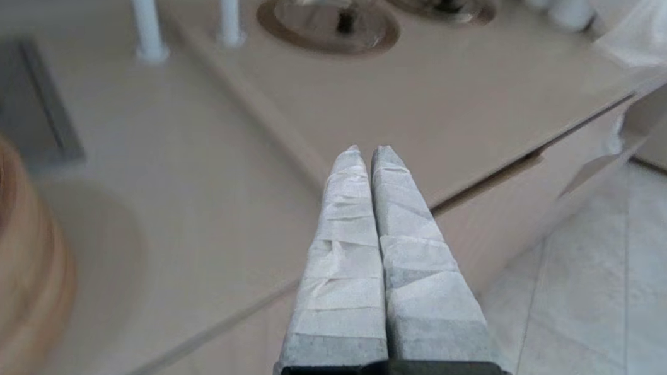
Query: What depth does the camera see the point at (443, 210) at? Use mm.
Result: 611mm
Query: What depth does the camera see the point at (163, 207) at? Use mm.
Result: 493mm
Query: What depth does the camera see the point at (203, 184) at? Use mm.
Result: 526mm
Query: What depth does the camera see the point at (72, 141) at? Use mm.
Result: 549mm
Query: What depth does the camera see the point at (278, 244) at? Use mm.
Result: 481mm
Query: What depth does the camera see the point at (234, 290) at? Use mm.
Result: 435mm
